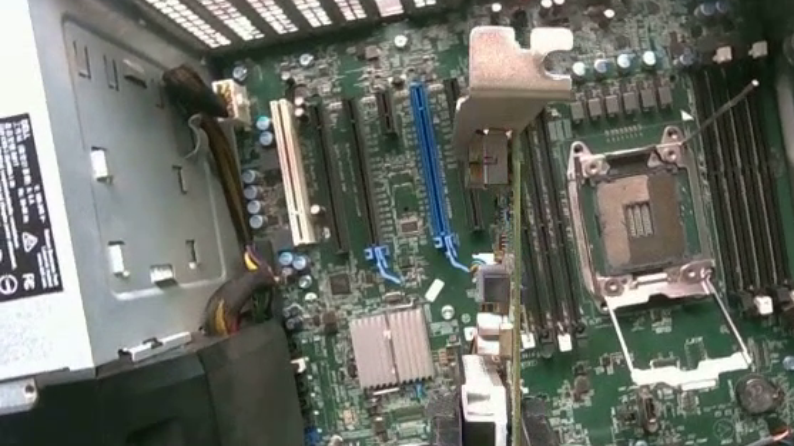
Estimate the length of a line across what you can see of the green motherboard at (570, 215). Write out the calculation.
Physical span ~ 30.4 cm
Edges: (280, 265), (787, 178)
Apparent span = sqrt((787 - 280)**2 + (265 - 178)**2) = 514 px
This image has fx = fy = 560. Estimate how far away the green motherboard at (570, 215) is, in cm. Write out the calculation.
Distance from the camera = focal length * physical span / apparent span = 560 * 30.4 / 514 = 33.1 cm
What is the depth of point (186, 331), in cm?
26.4
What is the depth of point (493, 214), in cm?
33.3
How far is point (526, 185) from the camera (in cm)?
33.2
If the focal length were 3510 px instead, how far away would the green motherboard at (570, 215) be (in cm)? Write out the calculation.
Distance from the camera = focal length * physical span / apparent span = 3510 * 30.4 / 514 = 207.6 cm
